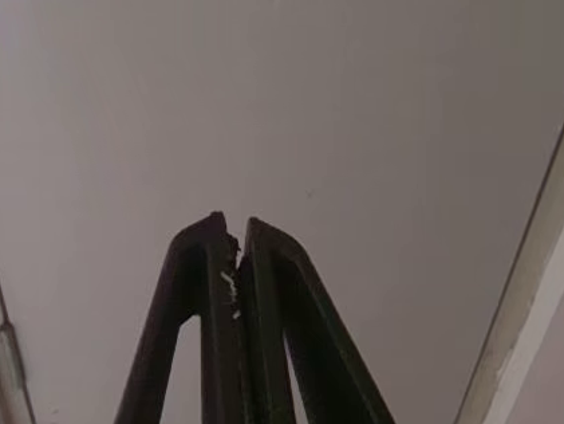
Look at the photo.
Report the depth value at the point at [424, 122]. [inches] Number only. 30.3
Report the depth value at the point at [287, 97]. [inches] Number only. 29.2
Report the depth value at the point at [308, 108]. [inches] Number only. 29.5
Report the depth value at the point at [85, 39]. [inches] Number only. 27.3
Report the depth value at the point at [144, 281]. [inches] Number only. 33.7
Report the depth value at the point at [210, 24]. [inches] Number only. 27.3
